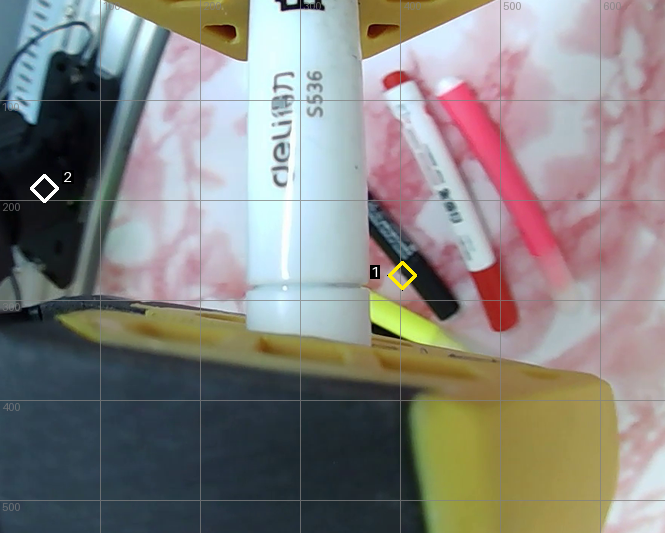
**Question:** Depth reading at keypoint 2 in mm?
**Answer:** 314 millimetres

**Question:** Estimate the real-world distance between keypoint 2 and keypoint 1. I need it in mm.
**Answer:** 249 millimetres

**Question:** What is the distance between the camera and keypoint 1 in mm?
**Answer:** 274 millimetres

